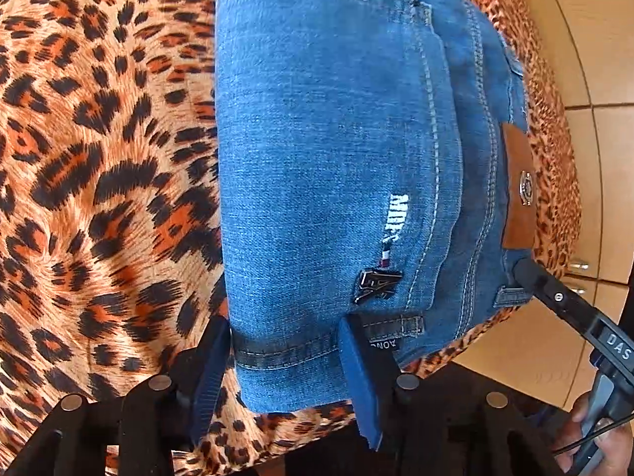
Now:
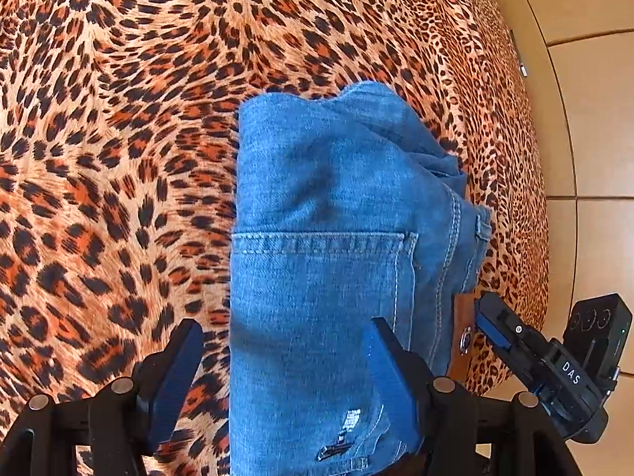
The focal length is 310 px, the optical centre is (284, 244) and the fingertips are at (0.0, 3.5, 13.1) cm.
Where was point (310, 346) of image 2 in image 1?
[319, 79]
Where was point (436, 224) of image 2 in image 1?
[450, 6]
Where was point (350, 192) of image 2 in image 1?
out of view
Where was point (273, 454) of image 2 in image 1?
[288, 279]
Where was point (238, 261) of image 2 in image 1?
[220, 10]
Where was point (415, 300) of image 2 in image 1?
[449, 71]
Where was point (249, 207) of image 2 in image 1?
out of view
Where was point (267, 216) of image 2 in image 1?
out of view
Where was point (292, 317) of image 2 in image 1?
[288, 43]
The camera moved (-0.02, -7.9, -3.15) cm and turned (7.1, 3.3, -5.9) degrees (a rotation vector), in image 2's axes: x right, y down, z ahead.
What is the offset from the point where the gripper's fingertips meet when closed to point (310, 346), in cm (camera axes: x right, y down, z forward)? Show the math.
Same point in image 1: (319, 79)
Lens distortion: significant, but it mostly cancels in the depth
With the camera's turn undone = (319, 79) rotated by (-7.1, -3.3, 5.9) degrees = (313, 129)
Disparity in y = 129 − 346 = -217 px
Pixels from centre = 129 − 244 = -115 px
Depth = (focal length × move down − pixels from centre × move ahead) / disparity = (310 × (-7.9) − (-115) × (-3.15)) / (-217) = (-2449 − 362.25) / (-217) = -2811.25 / (-217) = 13.0 cm
Right of the camera ≈ 1.1 cm
Down from the camera ≈ 4.4 cm
Offset = (right, down, depth) − fingertips = (1.1, 4.4, 13.0) − (0.0, 3.5, 13.1) = (1.1, 0.9, -0.1) cm
Between the fingers? yes
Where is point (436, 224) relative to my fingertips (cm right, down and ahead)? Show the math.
Same point in image 1: (450, 6)
Lens distortion: too large to triangulate
Estimated depth ≈ 15.6 cm
Right of the camera ≈ 8.4 cm
Down from the camera ≈ -1.1 cm
Offset = (right, down, depth) − fingertips = (8.4, -1.1, 15.6) − (0.0, 3.5, 13.1) = (8.4, -4.6, 2.5) cm
Between the fingers? no
